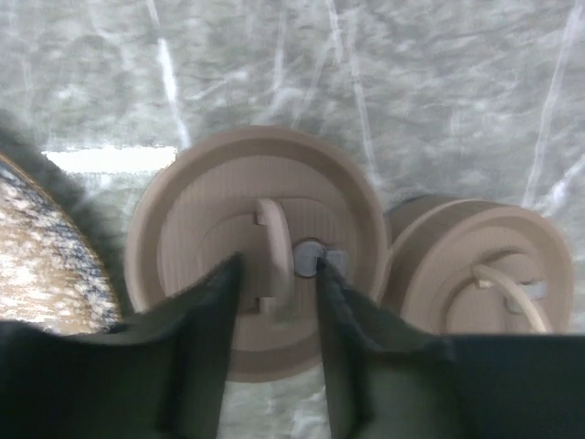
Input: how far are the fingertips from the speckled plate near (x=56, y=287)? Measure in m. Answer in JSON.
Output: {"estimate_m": 0.124}
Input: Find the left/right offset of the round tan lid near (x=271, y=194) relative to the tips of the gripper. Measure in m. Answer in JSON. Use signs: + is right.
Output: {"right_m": -0.003}
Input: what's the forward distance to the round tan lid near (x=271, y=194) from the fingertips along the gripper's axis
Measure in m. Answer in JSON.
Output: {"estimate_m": 0.027}
